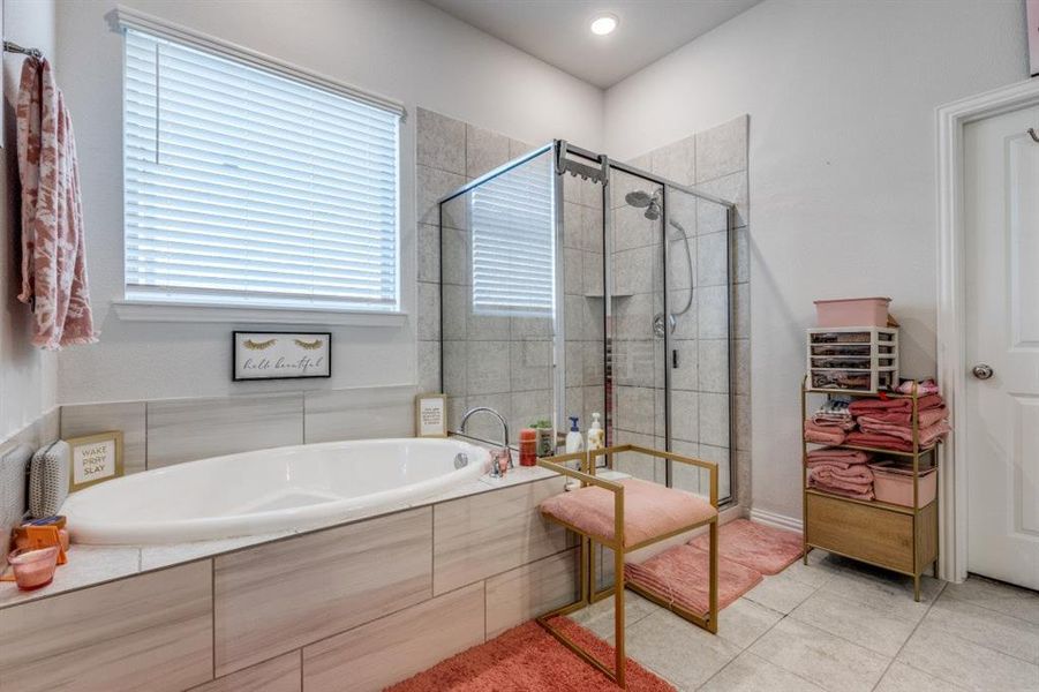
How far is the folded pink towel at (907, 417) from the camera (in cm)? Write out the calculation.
Opposite edges: (858, 422), (947, 416)
Real size ~ 36.0 cm
Size in the image = sqrt((947 - 858)**2 + (422 - 416)**2) = 89 px
Focal length ~ 490 px
Depth = focal length * real size / size in the image = 490 * 36.0 / 89 = 198.2 cm
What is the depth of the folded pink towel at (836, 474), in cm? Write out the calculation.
Opposite edges: (808, 472), (872, 475)
Real size ~ 27.5 cm
Size in the image = sqrt((872 - 808)**2 + (475 - 472)**2) = 64 px
Depth = focal length * real size / size in the image = 490 * 27.5 / 64 = 210.5 cm
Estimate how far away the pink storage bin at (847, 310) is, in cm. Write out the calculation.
Opposite edges: (816, 313), (889, 312)
Real size ~ 31.7 cm
Size in the image = sqrt((889 - 816)**2 + (313 - 312)**2) = 73 px
Depth = focal length * real size / size in the image = 490 * 31.7 / 73 = 212.8 cm
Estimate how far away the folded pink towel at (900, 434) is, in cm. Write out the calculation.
Opposite edges: (861, 431), (948, 428)
Real size ~ 35.3 cm
Size in the image = sqrt((948 - 861)**2 + (431 - 428)**2) = 87 px
Depth = focal length * real size / size in the image = 490 * 35.3 / 87 = 198.8 cm
